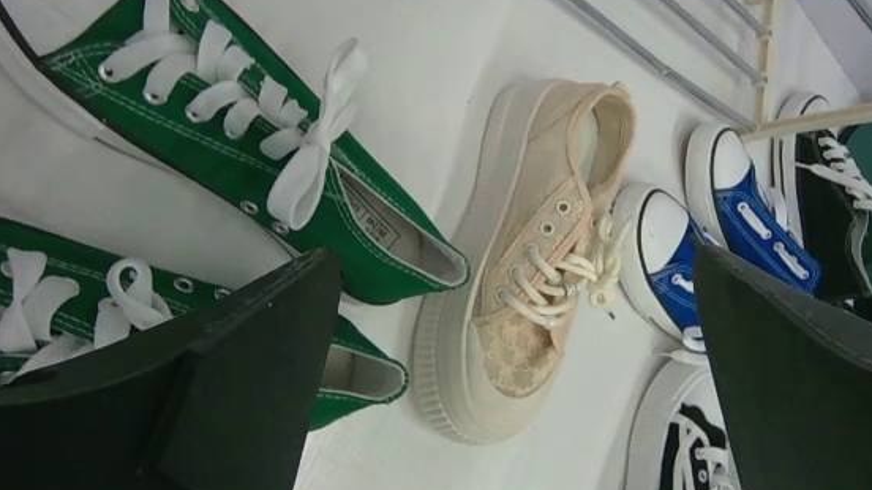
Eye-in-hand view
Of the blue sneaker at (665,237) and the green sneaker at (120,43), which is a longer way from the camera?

the blue sneaker

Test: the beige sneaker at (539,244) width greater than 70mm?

yes

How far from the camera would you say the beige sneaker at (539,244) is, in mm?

370mm

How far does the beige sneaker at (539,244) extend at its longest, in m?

0.231m

